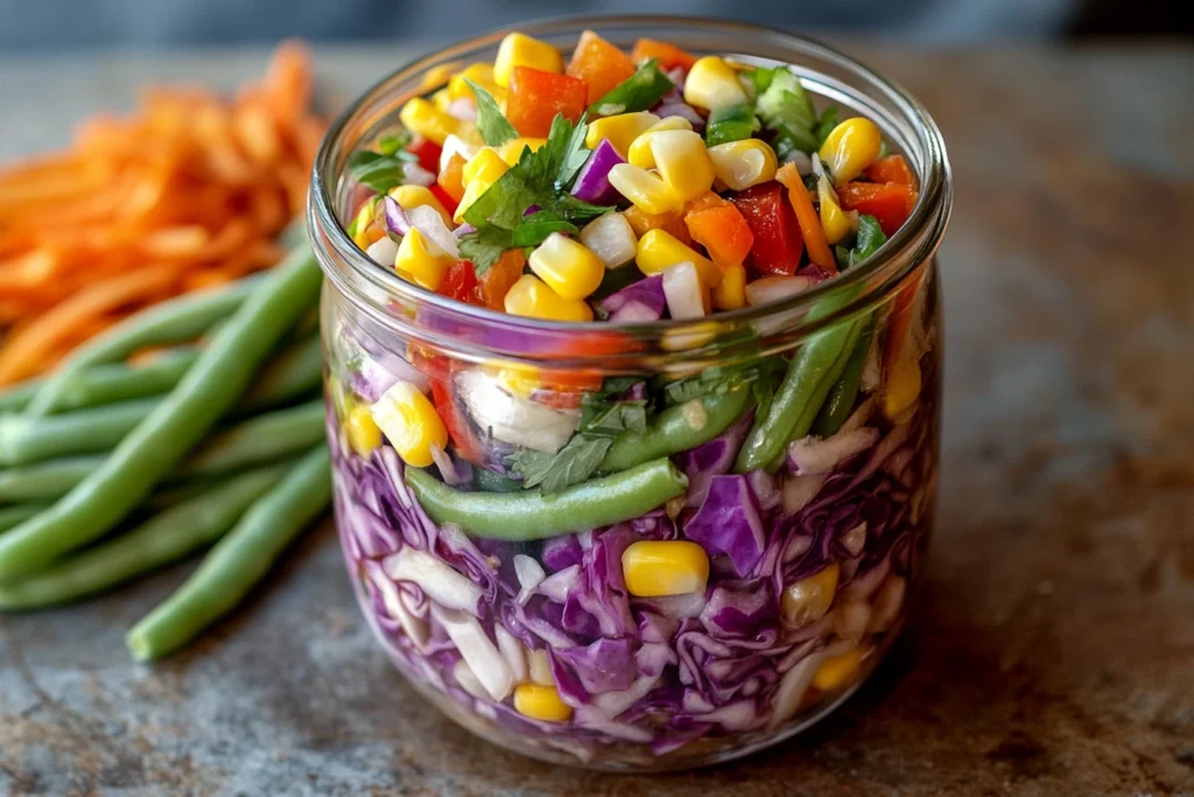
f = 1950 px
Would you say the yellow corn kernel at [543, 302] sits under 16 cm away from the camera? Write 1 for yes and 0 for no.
0
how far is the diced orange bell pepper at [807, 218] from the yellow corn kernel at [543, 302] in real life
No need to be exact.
Around 4 cm, point to point.
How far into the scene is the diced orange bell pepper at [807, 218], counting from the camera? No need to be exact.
Somewhere near 28 cm.
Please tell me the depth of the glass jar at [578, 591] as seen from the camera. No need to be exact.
Around 28 cm.
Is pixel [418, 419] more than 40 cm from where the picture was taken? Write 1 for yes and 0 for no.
0
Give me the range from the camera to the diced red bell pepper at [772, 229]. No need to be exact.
Maybe 28 cm.
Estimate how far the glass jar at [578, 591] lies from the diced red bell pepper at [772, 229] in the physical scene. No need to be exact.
Just about 6 cm.
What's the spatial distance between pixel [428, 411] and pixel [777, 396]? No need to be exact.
Somewhere around 5 cm.
